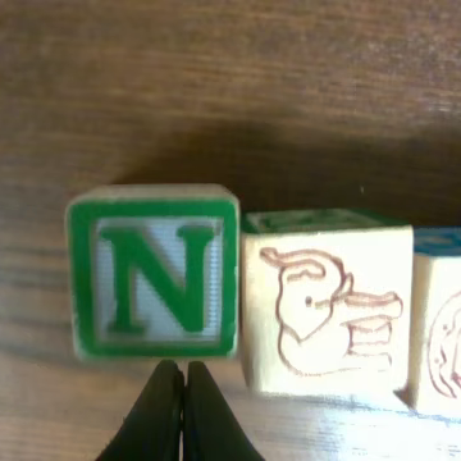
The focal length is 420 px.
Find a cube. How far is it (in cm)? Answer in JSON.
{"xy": [153, 234], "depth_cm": 7.1}
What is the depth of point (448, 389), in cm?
7.5
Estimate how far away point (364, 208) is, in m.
0.101
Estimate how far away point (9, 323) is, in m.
0.108
